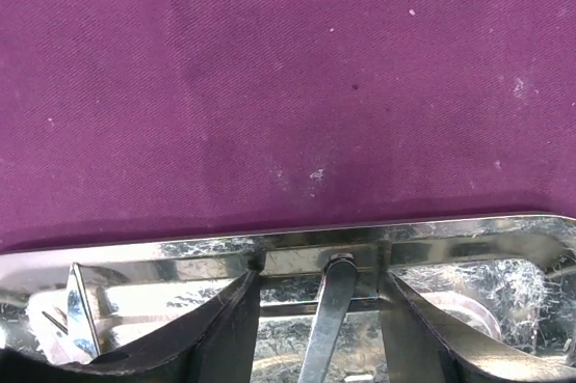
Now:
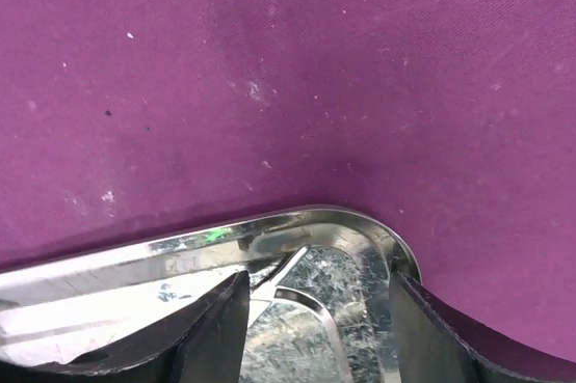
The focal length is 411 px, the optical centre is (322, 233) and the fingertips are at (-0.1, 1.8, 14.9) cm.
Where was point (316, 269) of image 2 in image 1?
[504, 281]
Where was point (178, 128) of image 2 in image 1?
[422, 113]
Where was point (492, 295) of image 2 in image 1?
out of view
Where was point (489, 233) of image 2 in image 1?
out of view
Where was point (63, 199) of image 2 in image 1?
[267, 170]
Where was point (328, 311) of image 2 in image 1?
[499, 328]
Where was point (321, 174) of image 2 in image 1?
[548, 183]
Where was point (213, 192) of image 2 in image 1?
[431, 185]
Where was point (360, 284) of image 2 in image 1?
[541, 303]
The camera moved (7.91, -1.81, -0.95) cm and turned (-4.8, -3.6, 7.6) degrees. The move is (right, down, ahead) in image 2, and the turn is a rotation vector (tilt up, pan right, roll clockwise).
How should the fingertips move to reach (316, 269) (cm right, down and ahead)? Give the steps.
Same point in image 1: (504, 281)
Lens distortion: small
Without the rotation = (504, 281) rotated by (4.8, 3.6, -7.6) degrees = (538, 221)
Shift in x = 538 - 316 = 222 px
Pixels from centre = 538 - 322 = 216 px
Depth = (focal length * move right - pixels from centre * move ahead) / shift = (411 * 7.91 - 216 * (-0.95)) / 222 = (3251.01 - (-205.2)) / 222 = 3456.21 / 222 = 15.6 cm
Right of the camera = (x - centre x) * depth / focal length = (316 - 322) * 15.6 / 411 = -0.2 cm
Down from the camera = (y - centre y) * depth / focal length = (269 - 233) * 15.6 / 411 = 1.4 cm
From the fingertips = (right, down, depth) - fingertips = (-0.2, 1.4, 15.6) - (-0.1, 1.8, 14.9) = (-0.1, -0.4, 0.7) cm
Between the fingers? maybe
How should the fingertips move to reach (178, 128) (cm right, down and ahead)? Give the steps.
Same point in image 1: (422, 113)
Lens distortion: small
Without the rotation = (422, 113) rotated by (4.8, 3.6, -7.6) degrees = (433, 58)
Shift in x = 433 - 178 = 255 px
Pixels from centre = 433 - 322 = 111 px
Depth = (focal length * move right - pixels from centre * move ahead) / shift = (411 * 7.91 - 111 * (-0.95)) / 255 = (3251.01 - (-105.45)) / 255 = 3356.46 / 255 = 13.2 cm
Right of the camera = (x - centre x) * depth / focal length = (178 - 322) * 13.2 / 411 = -4.6 cm
Down from the camera = (y - centre y) * depth / focal length = (128 - 233) * 13.2 / 411 = -3.4 cm
From the fingertips = (right, down, depth) - fingertips = (-4.6, -3.4, 13.2) - (-0.1, 1.8, 14.9) = (-4.5, -5.2, -1.7) cm
Between the fingers? no
